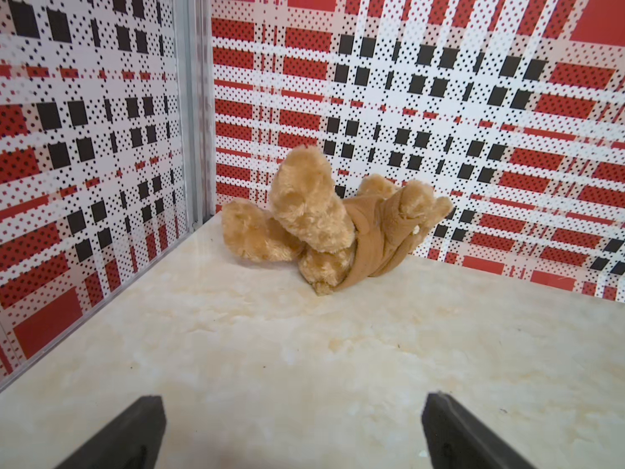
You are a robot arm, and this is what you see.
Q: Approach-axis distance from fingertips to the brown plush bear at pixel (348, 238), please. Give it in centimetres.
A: 21.9 centimetres
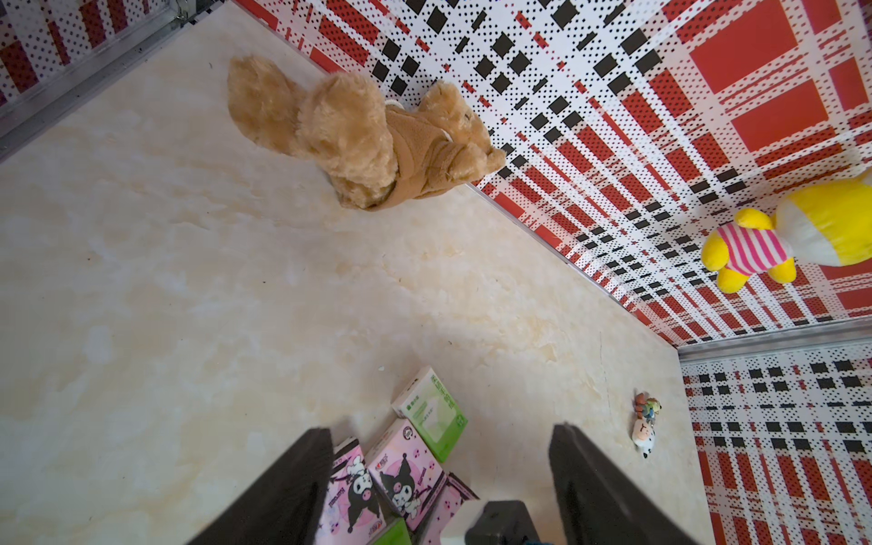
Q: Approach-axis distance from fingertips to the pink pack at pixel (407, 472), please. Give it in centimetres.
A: 11.2 centimetres
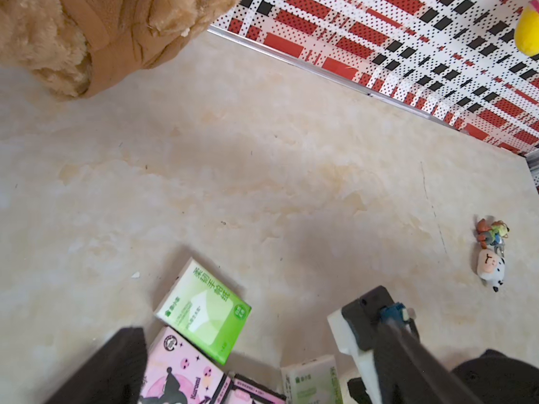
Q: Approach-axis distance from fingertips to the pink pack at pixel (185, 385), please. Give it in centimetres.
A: 9.3 centimetres
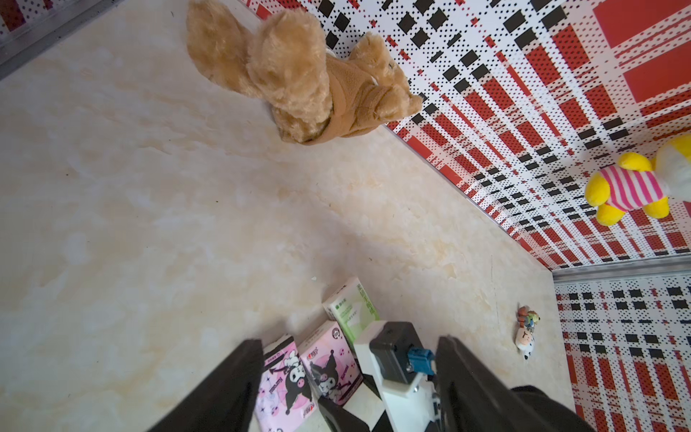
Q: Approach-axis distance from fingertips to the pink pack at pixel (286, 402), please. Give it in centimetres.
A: 6.7 centimetres
